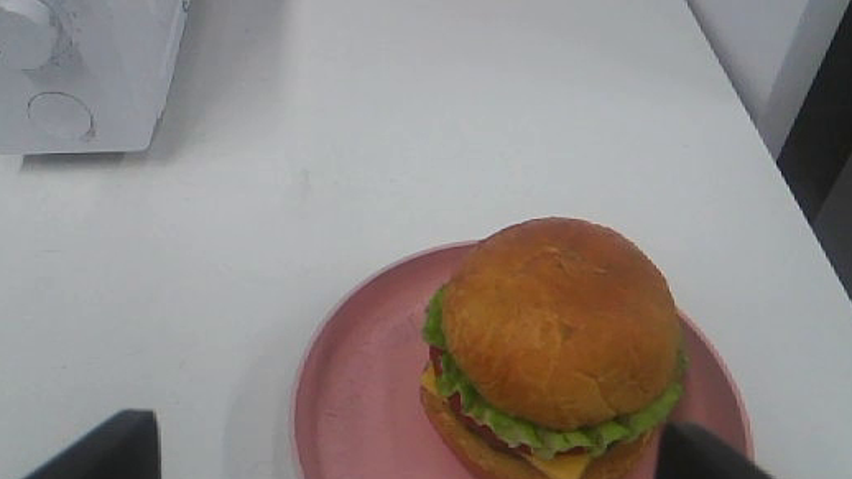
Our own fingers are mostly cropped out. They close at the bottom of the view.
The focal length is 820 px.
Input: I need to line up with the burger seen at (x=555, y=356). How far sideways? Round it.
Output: 0.06 m right
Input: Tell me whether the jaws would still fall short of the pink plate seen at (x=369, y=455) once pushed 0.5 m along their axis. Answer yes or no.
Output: no
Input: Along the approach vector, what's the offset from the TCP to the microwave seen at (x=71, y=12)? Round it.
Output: approximately 0.36 m
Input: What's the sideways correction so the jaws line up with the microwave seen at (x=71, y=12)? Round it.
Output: 0.18 m left
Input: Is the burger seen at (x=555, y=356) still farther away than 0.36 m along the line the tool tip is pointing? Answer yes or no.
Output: no
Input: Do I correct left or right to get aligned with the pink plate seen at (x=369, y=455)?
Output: left
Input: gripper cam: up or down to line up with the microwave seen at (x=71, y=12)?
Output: up
